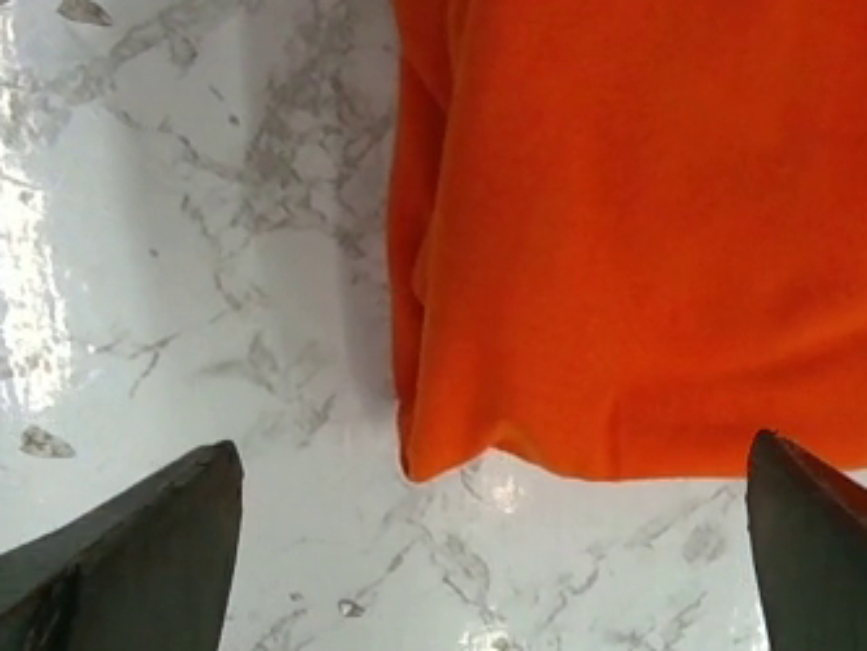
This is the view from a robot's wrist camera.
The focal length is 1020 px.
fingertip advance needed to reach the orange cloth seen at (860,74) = 0.083 metres
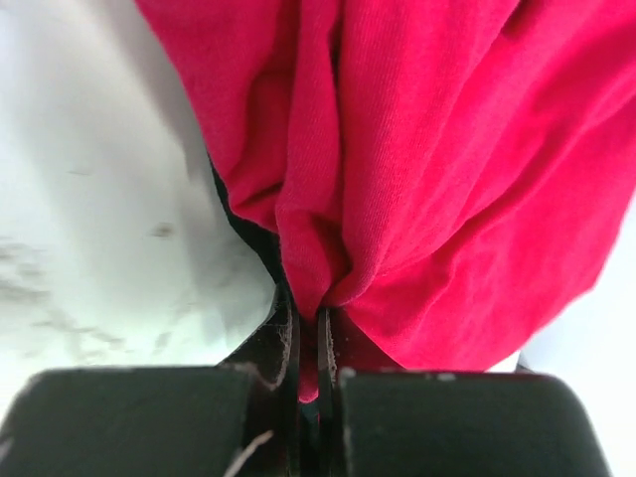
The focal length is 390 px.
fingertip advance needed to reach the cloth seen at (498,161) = 0.054 metres
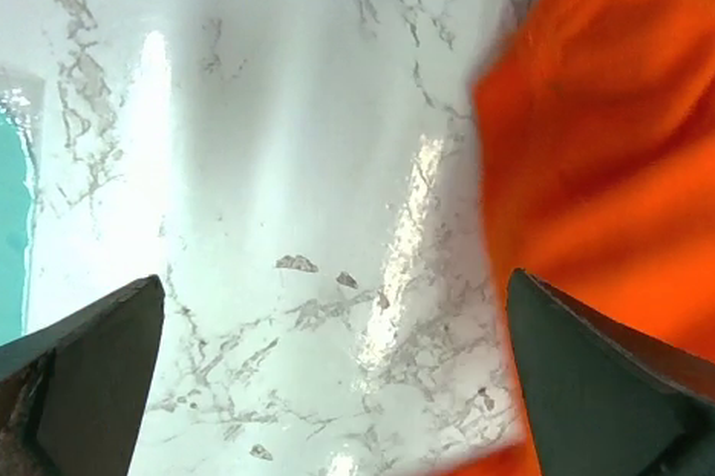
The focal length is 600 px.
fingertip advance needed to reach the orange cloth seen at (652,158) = 0.063 metres
